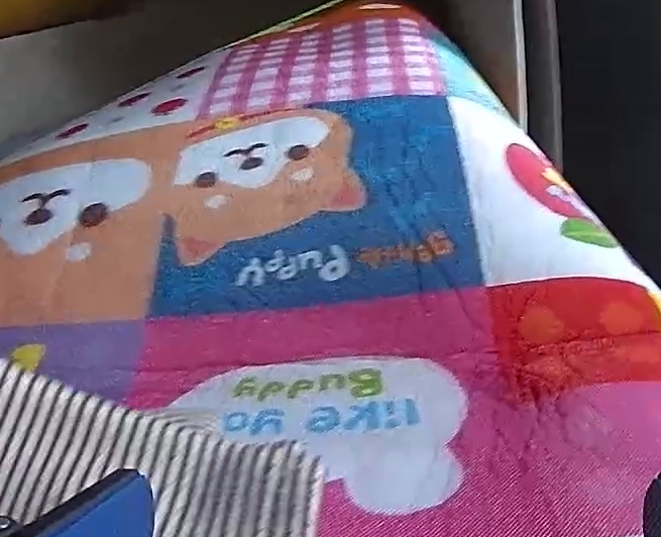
Measured from the camera, is pixel (x=110, y=32) farther than pixel (x=364, y=413)? Reply YES or NO.
YES

How far off is pixel (x=567, y=101) from whoever took this picture? No need to be exact. Write numbers in words.
one hundred fifteen centimetres

Less than 39 centimetres between the lens and pixel (x=485, y=14)? Reply YES or NO.
NO

Camera distance of pixel (x=461, y=21)? No need to be exact. Write numbers in words.
seventy-four centimetres

Find the distance between pixel (x=369, y=52) and the camera. No need to be exact. Write numbers in words.
sixty-three centimetres

Any idea how far pixel (x=364, y=413) is from pixel (x=485, y=14)? No need to be exact. Write numbers in words.
fifty-one centimetres

Compute the depth of pixel (x=361, y=97) in camera coordinates. No need to be exact. Write numbers in words.
fifty-six centimetres

